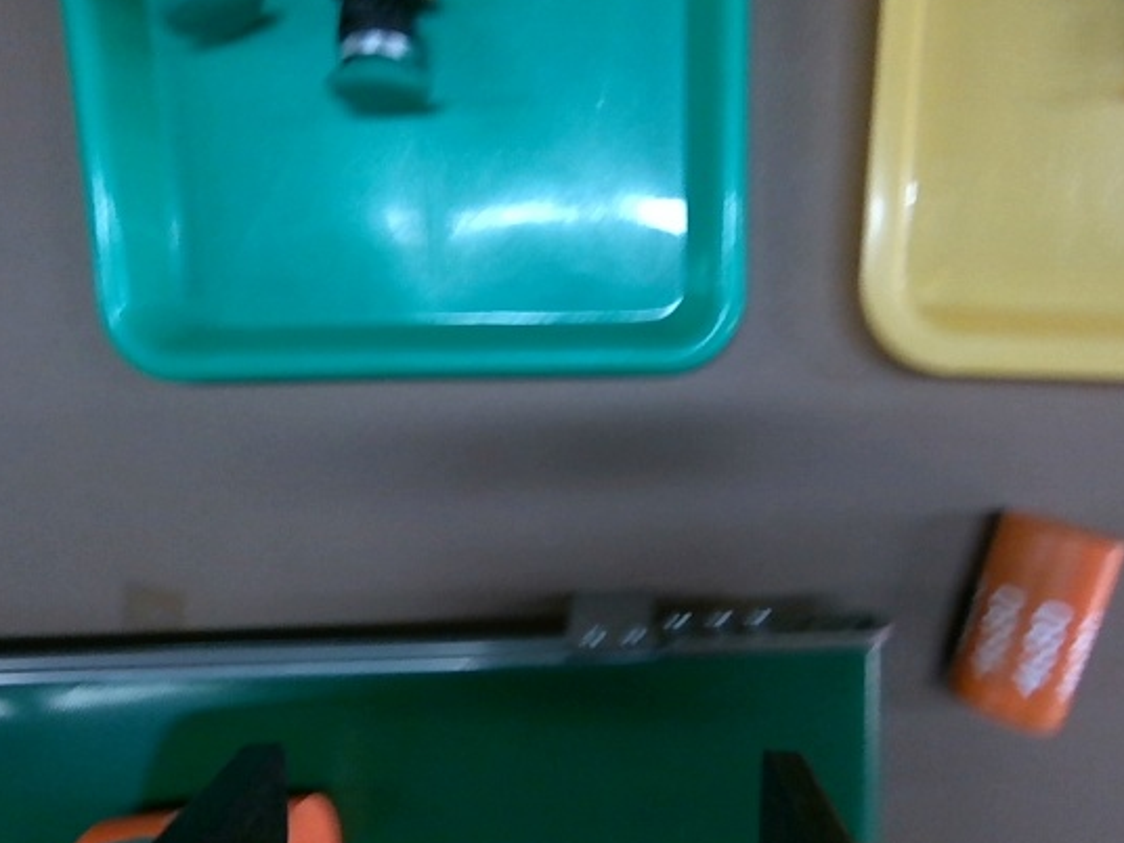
In real life, the orange cylinder seen at (1051,571) is about 0.08m long.
The segment joining the orange cylinder seen at (1051,571) and the green tray seen at (544,225) has a length of 0.24m.
The estimated depth of the green tray seen at (544,225) from the camera is 0.33m.
The yellow tray seen at (1055,231) sits 0.32m from the camera.
The z-distance from the camera to the orange cylinder seen at (1051,571) is 0.32m.
